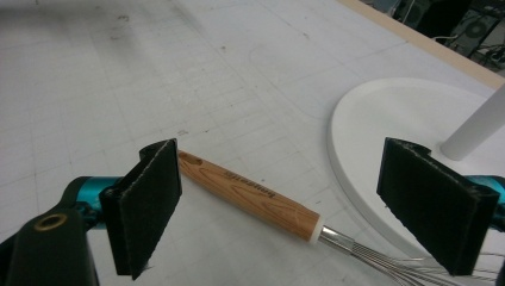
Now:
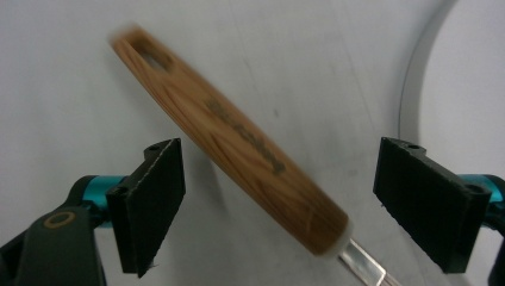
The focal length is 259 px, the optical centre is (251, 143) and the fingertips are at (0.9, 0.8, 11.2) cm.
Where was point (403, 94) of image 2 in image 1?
[330, 160]
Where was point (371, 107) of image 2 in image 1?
[315, 166]
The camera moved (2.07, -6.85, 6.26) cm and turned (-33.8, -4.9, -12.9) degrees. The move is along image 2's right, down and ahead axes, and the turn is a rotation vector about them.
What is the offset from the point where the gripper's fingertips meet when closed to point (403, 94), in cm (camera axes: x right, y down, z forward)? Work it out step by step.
Same point in image 1: (330, 160)
Lens distortion: small
Corrected for the turn = (330, 160) rotated by (33.8, 4.9, 12.9) degrees = (380, 17)
Parallax in y = 17 - 94 = -77 px
Pixels from centre = 17 - 143 = -126 px
Depth = (focal length × move down - pixels from centre × move ahead) / parallax = (259 × (-6.85) - (-126) × 6.26) / (-77) = (-1774.15 - (-788.76)) / (-77) = -985.39 / (-77) = 12.8 cm
Right of the camera = (x - centre x) × depth / focal length = (403 - 251) × 12.8 / 259 = 7.5 cm
Down from the camera = (y - centre y) × depth / focal length = (94 - 143) × 12.8 / 259 = -2.4 cm
From the fingertips = (right, down, depth) - fingertips = (7.5, -2.4, 12.8) - (0.9, 0.8, 11.2) = (6.6, -3.2, 1.6) cm
Between the fingers? no
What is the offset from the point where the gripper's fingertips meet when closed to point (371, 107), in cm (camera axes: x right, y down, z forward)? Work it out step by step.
Same point in image 1: (315, 166)
Lens distortion: small
Corrected for the turn = (315, 166) rotated by (33.8, 4.9, 12.9) degrees = (360, 21)
Parallax in y = 21 - 107 = -86 px
Pixels from centre = 21 - 143 = -122 px
Depth = (focal length × move down - pixels from centre × move ahead) / parallax = (259 × (-6.85) - (-122) × 6.26) / (-86) = (-1774.15 - (-763.72)) / (-86) = -1010.43 / (-86) = 11.7 cm
Right of the camera = (x - centre x) × depth / focal length = (371 - 251) × 11.7 / 259 = 5.4 cm
Down from the camera = (y - centre y) × depth / focal length = (107 - 143) × 11.7 / 259 = -1.6 cm
From the fingertips = (right, down, depth) - fingertips = (5.4, -1.6, 11.7) - (0.9, 0.8, 11.2) = (4.5, -2.4, 0.5) cm
Between the fingers? no
